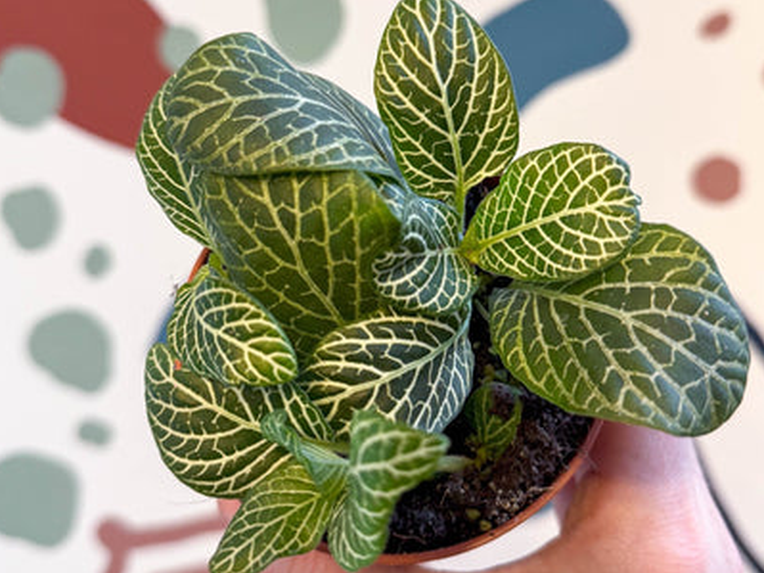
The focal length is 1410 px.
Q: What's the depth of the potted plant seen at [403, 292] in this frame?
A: Around 27.2 cm.
